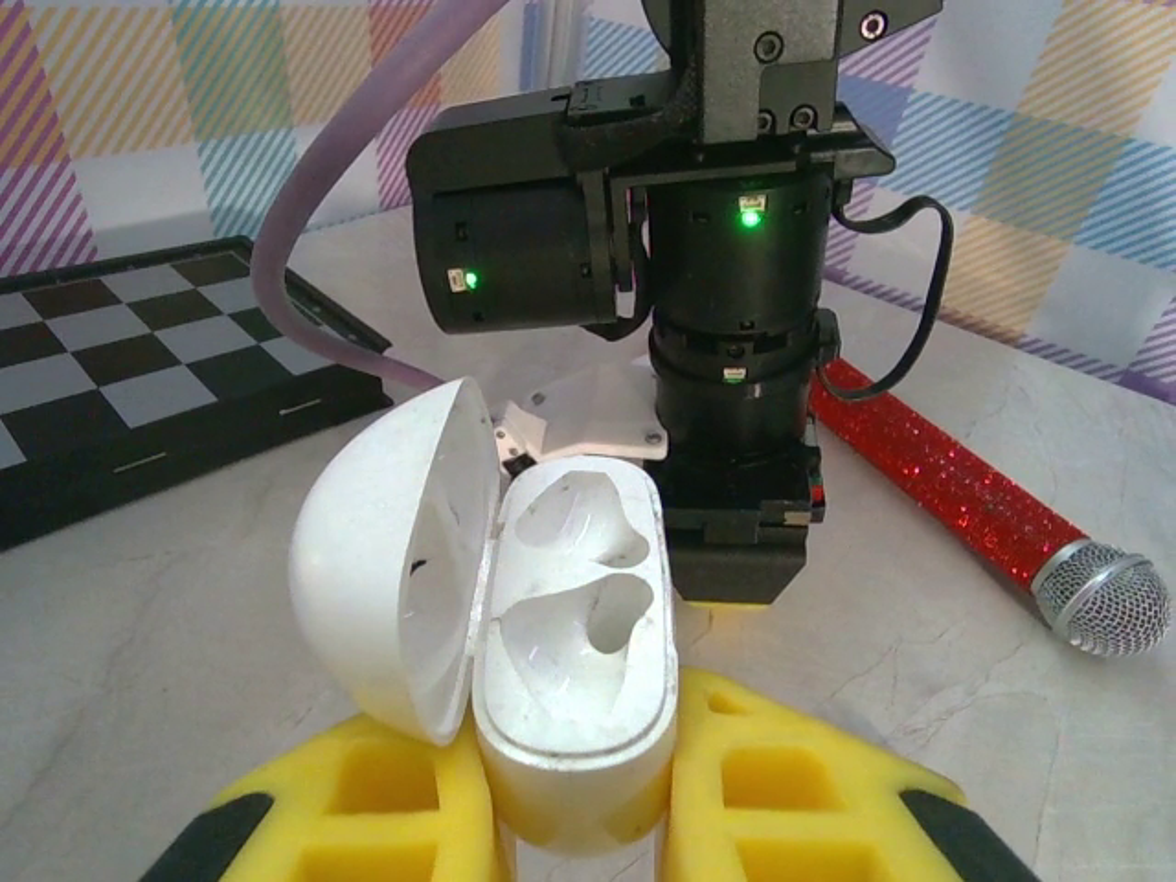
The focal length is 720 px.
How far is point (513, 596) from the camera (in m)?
0.075
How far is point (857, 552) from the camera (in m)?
0.376
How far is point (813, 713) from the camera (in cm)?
29.4
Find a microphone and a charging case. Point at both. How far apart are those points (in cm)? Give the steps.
Microphone: pixel (1099, 596), depth ≈ 31.4 cm
Charging case: pixel (443, 596), depth ≈ 7.0 cm
Offset in the image plane ≈ 24.8 cm
Depth offset = 31.4 − 7.0 = 24.4 cm
Total distance = √(offset in the image plane² + depth offset²) = √(24.8² + 24.4²) = 34.8 cm
